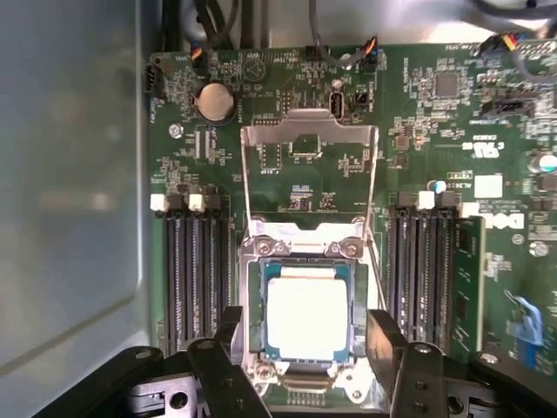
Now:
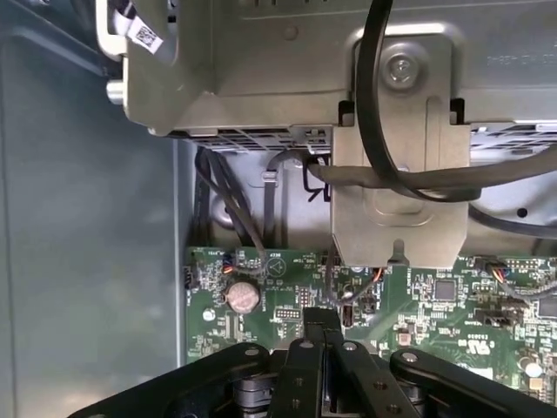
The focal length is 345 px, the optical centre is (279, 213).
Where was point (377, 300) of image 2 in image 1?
[369, 100]
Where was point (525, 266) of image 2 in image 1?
[536, 51]
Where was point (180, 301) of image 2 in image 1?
[142, 117]
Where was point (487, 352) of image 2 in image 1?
[496, 155]
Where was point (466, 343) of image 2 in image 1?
[472, 146]
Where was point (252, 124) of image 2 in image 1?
out of view
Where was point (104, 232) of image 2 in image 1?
out of view
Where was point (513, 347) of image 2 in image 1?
[523, 147]
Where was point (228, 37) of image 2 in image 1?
out of view
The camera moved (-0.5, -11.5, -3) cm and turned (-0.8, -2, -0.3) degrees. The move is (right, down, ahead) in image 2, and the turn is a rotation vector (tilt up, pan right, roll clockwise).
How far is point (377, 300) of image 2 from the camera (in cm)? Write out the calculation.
Same point in image 1: (369, 100)
Lens distortion: small
Corrected for the turn = (369, 100) rotated by (0.8, 2, 0.3) degrees = (383, 94)
Parallax in y = 94 − 300 = -206 px
Pixels from centre = 94 − 213 = -119 px
Depth = (focal length × move down − pixels from centre × move ahead) / parallax = (345 × (-11.5) − (-119) × (-3)) / (-206) = (-3967.5 − 357) / (-206) = -4324.5 / (-206) = 21.0 cm
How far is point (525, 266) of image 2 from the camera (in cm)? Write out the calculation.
Same point in image 1: (536, 51)
Lens distortion: small
Corrected for the turn = (536, 51) rotated by (0.8, 2, 0.3) degrees = (558, 42)
Parallax in y = 42 − 266 = -224 px
Pixels from centre = 42 − 213 = -171 px
Depth = (focal length × move down − pixels from centre × move ahead) / parallax = (345 × (-11.5) − (-171) × (-3)) / (-224) = (-3967.5 − 513) / (-224) = -4480.5 / (-224) = 20.0 cm
